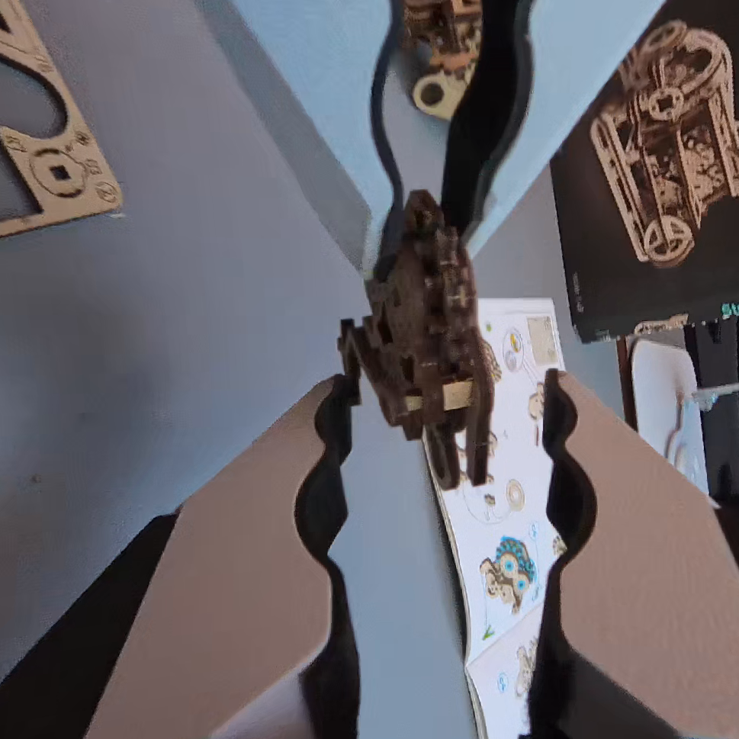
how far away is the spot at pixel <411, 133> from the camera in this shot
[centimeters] 27.3 centimeters
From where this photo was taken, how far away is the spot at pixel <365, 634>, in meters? 0.206 meters
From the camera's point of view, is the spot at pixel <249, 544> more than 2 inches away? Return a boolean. True
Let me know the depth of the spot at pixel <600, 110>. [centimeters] 34.8 centimeters
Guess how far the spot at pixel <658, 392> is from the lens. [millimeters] 457 millimeters
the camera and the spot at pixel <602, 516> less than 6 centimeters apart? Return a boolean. False
